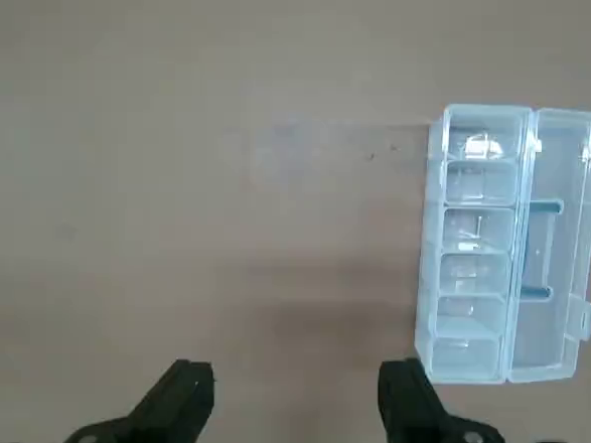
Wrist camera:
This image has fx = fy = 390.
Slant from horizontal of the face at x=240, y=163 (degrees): 0
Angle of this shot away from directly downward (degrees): 6
